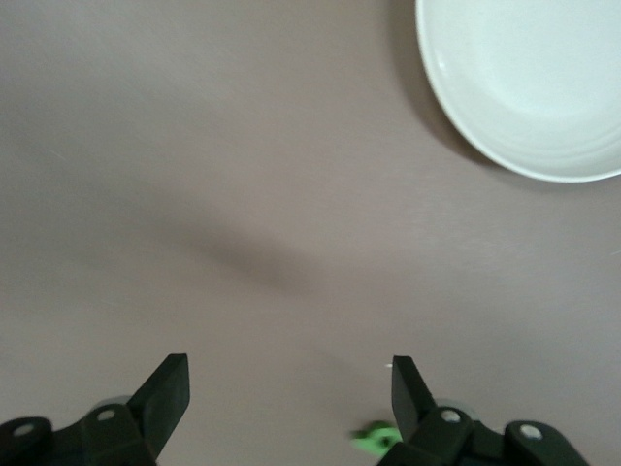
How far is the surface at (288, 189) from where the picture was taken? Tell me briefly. 0.240m from the camera.
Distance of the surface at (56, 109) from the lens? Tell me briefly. Somewhere near 0.221m.
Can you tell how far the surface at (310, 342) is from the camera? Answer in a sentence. It's about 0.261m away.
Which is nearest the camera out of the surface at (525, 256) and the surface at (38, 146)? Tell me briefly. The surface at (38, 146), it seems.
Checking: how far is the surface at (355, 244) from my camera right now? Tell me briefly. Close to 0.250m.
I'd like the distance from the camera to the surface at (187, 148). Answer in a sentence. I'd estimate 0.230m.
